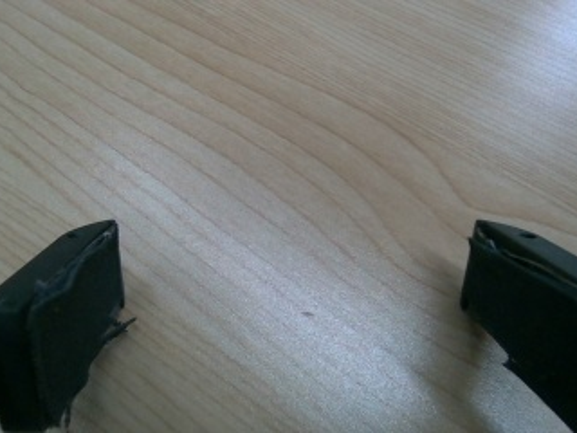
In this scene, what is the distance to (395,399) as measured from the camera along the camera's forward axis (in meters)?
0.093

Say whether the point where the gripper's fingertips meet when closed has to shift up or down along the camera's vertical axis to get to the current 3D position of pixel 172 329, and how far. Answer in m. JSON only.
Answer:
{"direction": "down", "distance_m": 0.022}

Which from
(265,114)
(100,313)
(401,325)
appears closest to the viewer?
(100,313)

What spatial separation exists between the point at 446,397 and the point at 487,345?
1.7 cm

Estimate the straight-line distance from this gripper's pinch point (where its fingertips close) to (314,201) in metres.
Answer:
0.014

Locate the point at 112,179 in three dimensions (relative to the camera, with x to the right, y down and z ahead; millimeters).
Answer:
(-53, -11, 115)

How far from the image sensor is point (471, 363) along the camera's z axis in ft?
0.321

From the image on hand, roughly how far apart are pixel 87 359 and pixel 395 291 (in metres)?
0.074

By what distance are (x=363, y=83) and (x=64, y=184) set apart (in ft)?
0.340

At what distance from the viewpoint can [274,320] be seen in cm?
9.9

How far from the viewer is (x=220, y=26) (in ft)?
0.487

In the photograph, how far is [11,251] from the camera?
0.103 meters

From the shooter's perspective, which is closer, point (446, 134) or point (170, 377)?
point (170, 377)

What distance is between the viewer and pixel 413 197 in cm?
11.8

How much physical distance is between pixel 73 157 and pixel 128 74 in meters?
0.038

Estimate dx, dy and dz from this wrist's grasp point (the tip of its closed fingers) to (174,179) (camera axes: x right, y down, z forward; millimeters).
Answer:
(-34, -18, 4)

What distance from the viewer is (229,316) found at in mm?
99

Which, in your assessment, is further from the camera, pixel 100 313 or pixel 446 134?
pixel 446 134

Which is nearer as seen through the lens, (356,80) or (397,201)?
(397,201)

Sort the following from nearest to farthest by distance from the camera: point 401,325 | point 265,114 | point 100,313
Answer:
1. point 100,313
2. point 401,325
3. point 265,114

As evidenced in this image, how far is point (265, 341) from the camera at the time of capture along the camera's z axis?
0.318 ft

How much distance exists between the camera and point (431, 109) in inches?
5.30

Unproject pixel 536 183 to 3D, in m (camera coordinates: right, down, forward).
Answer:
(0.074, -0.010, 0.123)

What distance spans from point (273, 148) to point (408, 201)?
0.143ft

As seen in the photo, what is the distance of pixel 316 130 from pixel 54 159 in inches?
3.28

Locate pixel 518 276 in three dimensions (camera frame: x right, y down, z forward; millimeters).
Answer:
(41, 11, 74)

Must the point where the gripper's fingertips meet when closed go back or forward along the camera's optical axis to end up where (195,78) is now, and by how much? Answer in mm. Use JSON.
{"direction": "forward", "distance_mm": 23}
